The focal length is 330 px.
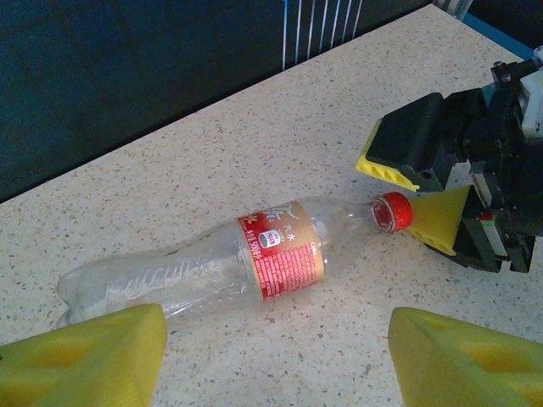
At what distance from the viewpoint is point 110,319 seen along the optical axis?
8.0 cm

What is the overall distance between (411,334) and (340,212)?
15.5cm

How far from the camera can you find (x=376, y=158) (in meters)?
0.20

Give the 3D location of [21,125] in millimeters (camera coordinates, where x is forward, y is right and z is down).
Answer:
(255, -195, -60)

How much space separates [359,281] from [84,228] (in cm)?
23.2

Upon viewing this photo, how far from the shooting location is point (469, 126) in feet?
0.60

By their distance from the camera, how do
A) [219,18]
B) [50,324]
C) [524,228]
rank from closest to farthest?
[524,228]
[50,324]
[219,18]

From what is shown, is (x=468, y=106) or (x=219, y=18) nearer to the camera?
(x=468, y=106)

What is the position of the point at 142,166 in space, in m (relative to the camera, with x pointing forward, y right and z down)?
(0.311, -0.122, -0.034)

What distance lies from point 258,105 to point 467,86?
0.24 metres

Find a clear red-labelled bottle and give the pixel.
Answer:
[254,255]

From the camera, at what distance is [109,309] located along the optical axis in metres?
0.20

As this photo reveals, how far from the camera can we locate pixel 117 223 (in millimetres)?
281

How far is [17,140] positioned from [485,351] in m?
0.32

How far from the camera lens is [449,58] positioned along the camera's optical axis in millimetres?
398

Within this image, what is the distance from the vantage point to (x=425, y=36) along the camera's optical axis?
16.52 inches

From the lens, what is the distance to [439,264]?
0.874ft

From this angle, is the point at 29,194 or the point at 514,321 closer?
the point at 514,321
